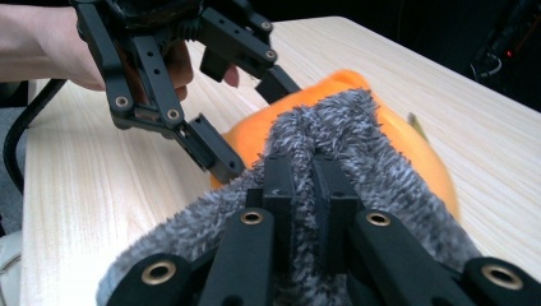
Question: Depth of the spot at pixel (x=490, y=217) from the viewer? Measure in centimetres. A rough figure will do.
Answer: 25 cm

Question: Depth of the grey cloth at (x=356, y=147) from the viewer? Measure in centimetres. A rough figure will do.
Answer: 11 cm

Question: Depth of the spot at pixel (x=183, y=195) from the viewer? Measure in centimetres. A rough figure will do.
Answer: 24 cm

